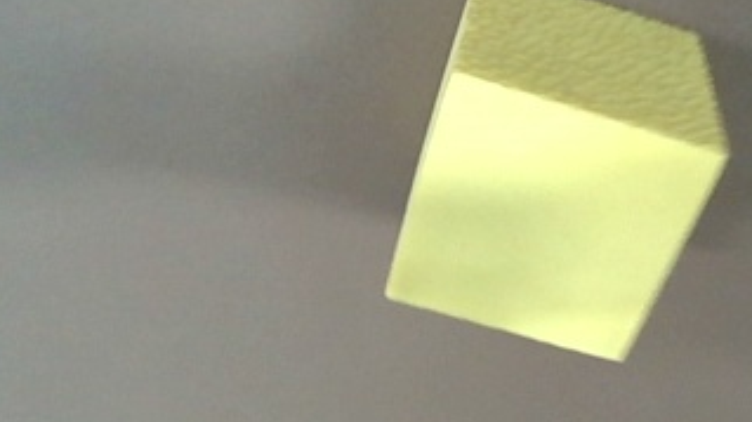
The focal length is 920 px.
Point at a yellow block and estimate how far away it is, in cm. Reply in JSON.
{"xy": [574, 156], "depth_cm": 19.2}
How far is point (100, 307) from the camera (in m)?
0.308
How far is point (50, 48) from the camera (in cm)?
25.3
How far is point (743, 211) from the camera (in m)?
0.268
